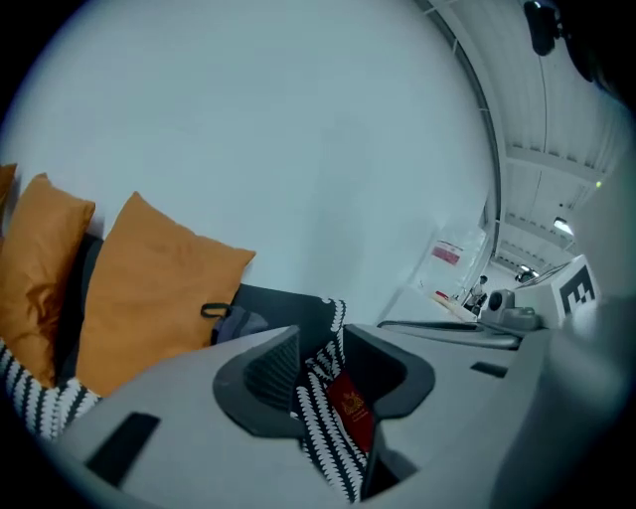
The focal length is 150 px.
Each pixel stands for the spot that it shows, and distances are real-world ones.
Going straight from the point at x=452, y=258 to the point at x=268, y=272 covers 36.3 inches.
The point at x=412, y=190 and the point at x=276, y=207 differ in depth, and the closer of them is the point at x=276, y=207.
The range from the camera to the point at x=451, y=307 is 25.5 inches.
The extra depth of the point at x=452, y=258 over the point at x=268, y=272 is 6.2 inches.
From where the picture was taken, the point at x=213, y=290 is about 11.0 inches away.
